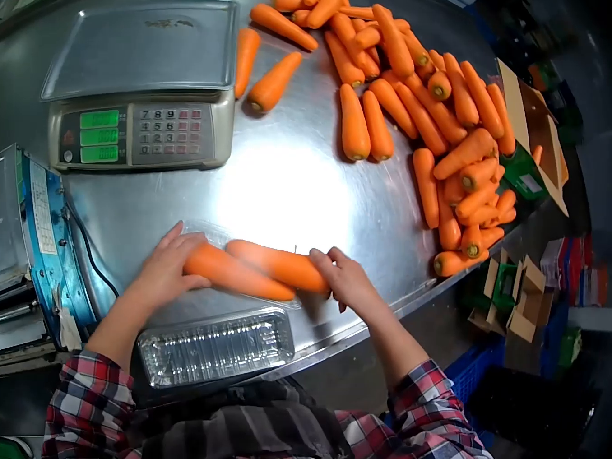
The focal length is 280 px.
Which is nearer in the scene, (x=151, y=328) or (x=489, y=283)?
(x=151, y=328)

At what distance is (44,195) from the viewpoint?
0.259m

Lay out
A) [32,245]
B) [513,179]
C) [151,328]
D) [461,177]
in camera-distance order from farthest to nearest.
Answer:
[513,179], [461,177], [151,328], [32,245]

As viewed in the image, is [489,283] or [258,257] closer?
[258,257]

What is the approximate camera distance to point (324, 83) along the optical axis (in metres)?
0.565

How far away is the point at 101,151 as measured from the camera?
0.353 meters

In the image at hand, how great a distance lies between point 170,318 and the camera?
0.400m

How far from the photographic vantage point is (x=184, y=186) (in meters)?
0.447

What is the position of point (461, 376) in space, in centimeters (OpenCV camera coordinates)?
(108.9, 95.5, 146.9)

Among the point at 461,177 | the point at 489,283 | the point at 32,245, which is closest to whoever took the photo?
the point at 32,245

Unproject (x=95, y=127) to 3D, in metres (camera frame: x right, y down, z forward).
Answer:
(-0.332, -0.173, 0.333)

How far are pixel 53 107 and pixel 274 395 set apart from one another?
0.595 metres

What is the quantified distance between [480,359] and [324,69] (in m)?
1.939

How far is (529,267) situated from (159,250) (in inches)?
71.41

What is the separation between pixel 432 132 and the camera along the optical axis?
576 mm

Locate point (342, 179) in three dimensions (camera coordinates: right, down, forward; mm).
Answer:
(74, -100, 556)

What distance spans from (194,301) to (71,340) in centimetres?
21.7

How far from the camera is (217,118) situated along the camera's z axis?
0.410 m

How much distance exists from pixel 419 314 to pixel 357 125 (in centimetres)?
132.7

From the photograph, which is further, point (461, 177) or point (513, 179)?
point (513, 179)

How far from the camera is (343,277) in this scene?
1.286 feet

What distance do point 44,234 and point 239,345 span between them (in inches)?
13.43

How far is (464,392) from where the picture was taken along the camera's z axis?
1456mm
